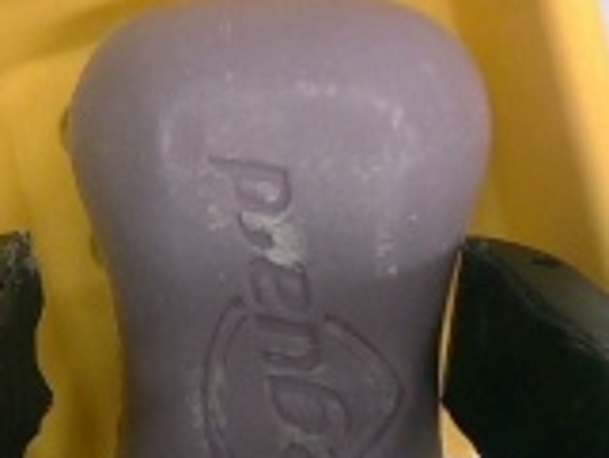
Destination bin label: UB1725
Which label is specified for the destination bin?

The specified destination bin label is UB1725.

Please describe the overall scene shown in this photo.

A greyish-purple object resembling a bar of soap, with rounded edges and raised or engraved lettering, fills the centre of the view. It is set against a yellow, container-like background, and dark gripper fingers are visible at the left and right edges.

Camera distance of the soap bar at x=281, y=387 in mm? Leave out the unit.

81

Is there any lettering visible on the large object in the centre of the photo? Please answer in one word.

Yes

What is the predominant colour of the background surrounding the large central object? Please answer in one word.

Yellow

Looking at this photo, what's the depth of pixel x=35, y=232 in mm? Leave out the unit.

117

